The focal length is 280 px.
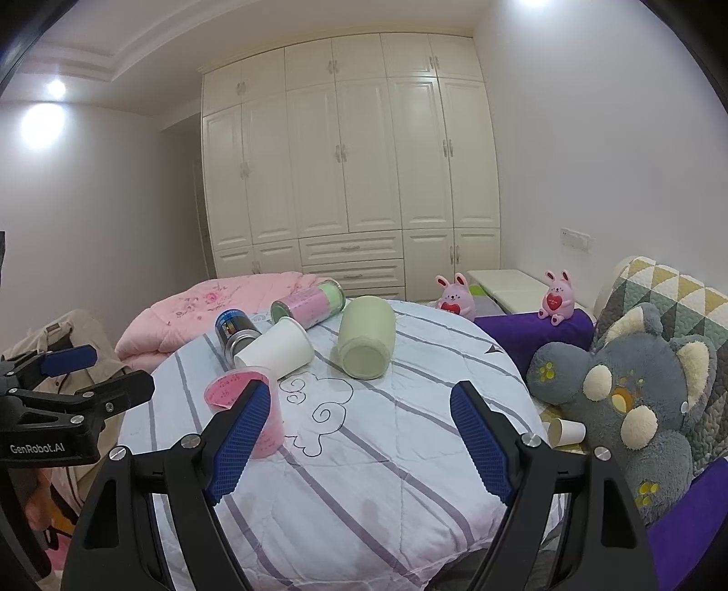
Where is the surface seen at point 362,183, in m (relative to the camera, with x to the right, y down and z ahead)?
(0.029, -0.926, 1.890)

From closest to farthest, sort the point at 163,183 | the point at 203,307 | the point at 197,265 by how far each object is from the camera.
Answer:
1. the point at 203,307
2. the point at 163,183
3. the point at 197,265

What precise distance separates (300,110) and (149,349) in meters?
1.897

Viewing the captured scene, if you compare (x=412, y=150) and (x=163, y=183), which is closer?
(x=412, y=150)

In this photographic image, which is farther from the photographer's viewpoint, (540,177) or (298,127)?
(298,127)

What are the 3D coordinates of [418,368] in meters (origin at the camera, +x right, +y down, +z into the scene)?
(0.075, 0.070, 0.343)

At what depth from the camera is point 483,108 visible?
1.575 meters

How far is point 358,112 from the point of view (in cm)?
168.5

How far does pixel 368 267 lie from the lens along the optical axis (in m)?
2.106

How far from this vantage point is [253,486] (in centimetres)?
18.7

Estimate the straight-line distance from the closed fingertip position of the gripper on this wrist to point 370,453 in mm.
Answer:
126

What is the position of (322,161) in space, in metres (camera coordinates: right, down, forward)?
(-0.264, -1.101, 1.842)

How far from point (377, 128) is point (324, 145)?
1.344 feet

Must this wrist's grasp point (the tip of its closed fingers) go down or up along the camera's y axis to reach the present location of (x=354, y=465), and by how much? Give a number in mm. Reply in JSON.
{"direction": "down", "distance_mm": 91}

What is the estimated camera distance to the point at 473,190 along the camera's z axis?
1.837m

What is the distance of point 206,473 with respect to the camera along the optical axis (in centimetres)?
6.1

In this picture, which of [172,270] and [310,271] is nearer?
[310,271]

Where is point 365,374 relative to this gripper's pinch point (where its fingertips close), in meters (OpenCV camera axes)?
(0.006, 0.038, 0.200)

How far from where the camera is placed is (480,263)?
2.022 metres

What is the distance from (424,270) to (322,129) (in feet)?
4.344

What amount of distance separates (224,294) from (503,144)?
2.047 m

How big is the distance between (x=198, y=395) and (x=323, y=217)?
1872 millimetres

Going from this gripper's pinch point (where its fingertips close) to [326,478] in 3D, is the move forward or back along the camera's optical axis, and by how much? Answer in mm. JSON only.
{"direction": "forward", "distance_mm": 69}

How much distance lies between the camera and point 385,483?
7.42 inches

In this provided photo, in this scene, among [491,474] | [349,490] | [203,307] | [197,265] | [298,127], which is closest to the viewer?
[491,474]

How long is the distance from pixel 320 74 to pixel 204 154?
3.772 ft

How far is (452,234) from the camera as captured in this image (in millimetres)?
1971
